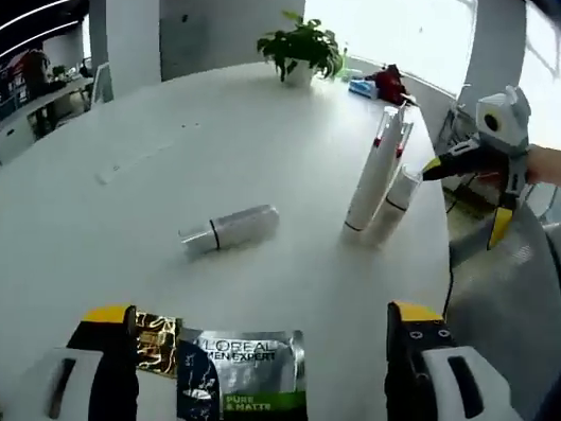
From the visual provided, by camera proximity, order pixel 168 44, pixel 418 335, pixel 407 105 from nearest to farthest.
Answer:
pixel 418 335 < pixel 407 105 < pixel 168 44

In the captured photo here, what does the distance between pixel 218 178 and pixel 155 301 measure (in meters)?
0.221

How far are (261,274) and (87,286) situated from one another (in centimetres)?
22.2

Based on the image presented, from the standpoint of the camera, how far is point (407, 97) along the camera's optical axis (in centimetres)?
108.1

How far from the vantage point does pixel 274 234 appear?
28.9 cm

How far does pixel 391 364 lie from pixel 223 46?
3.178 metres

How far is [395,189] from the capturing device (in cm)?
22.3

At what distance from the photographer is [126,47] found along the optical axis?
1.561m

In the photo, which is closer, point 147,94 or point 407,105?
point 147,94

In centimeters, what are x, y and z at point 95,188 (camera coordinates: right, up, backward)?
(-33.4, 3.9, -30.6)

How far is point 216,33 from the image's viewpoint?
7.042 feet

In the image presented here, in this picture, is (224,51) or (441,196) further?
(224,51)

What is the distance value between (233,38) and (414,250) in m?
2.975

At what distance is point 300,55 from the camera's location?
771 millimetres

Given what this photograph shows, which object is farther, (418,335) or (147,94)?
(147,94)

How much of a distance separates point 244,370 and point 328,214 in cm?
23.7

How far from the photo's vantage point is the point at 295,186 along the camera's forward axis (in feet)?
1.199

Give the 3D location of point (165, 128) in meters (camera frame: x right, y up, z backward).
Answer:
(-0.281, 0.203, -0.478)

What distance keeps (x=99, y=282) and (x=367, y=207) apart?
0.332 metres

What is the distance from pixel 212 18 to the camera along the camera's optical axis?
6.583 feet

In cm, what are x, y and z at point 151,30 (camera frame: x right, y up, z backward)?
(-149.0, 215.9, -168.0)

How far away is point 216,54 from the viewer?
92.78 inches

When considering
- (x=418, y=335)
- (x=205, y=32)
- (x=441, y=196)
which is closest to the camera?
(x=418, y=335)
